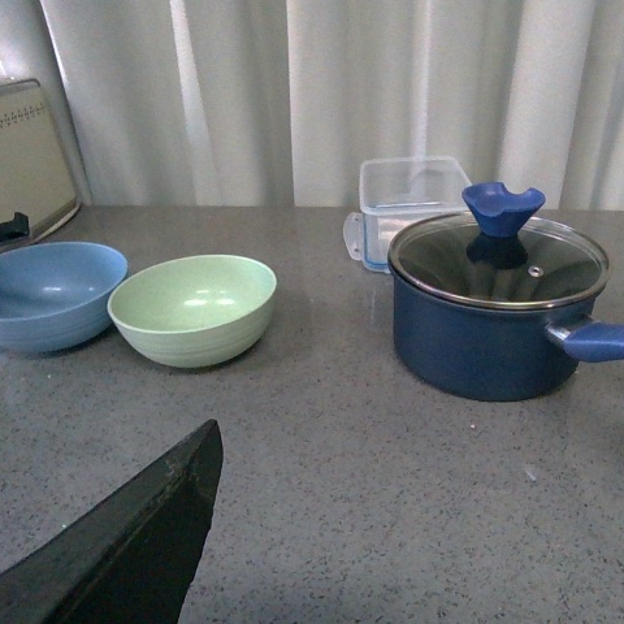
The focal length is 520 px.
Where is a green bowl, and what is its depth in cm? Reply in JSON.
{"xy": [194, 307], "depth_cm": 48.8}
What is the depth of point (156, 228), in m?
0.702
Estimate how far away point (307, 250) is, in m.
0.638
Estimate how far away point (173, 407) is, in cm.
38.9
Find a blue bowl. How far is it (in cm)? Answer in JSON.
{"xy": [40, 294], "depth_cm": 49.9}
